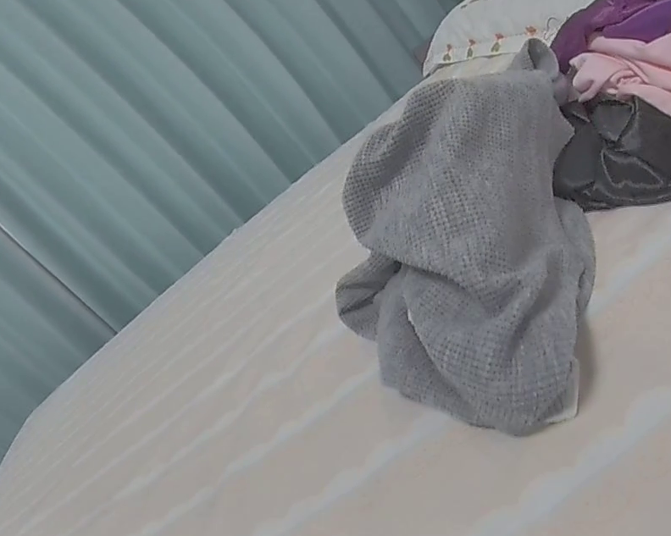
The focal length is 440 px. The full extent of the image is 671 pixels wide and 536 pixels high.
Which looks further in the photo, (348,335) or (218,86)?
(218,86)

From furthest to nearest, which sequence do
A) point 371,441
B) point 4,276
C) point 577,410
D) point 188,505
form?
point 4,276 → point 188,505 → point 371,441 → point 577,410

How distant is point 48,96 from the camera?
1.195 m

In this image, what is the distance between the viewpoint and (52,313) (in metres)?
1.397

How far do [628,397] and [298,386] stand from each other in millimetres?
228

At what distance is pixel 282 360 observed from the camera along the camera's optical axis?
38.9 cm

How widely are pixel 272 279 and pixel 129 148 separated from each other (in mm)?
985

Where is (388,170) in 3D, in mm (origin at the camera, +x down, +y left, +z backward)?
(-57, -32, -270)

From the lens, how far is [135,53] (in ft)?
4.042

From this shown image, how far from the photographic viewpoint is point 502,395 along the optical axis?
0.176 meters

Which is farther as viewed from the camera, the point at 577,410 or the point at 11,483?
the point at 11,483

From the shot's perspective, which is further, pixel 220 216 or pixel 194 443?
pixel 220 216

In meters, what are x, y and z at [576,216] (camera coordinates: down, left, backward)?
(-0.040, -0.158, -0.290)

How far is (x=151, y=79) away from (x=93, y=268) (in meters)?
0.654

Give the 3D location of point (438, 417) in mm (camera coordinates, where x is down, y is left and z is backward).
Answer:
(78, -58, -232)

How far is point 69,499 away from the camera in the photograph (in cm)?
42.3

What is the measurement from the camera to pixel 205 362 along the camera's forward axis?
50.1 centimetres

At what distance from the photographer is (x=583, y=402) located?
0.191 meters

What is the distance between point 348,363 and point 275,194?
1.194 m

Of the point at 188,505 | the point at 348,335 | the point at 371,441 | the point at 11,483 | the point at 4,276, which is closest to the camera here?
the point at 371,441

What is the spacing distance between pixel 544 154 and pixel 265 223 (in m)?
0.709

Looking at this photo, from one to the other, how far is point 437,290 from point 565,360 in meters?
0.072

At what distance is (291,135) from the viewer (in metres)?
1.422
